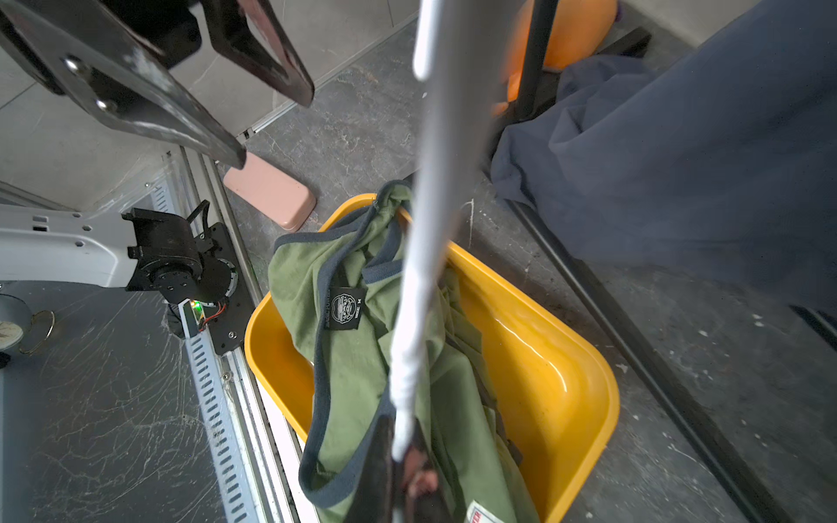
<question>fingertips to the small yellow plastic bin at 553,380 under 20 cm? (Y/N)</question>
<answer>N</answer>
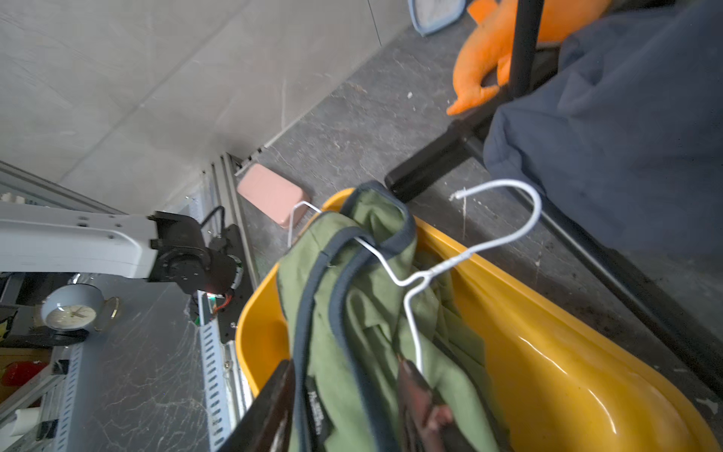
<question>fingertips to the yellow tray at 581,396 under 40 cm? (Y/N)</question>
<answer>Y</answer>
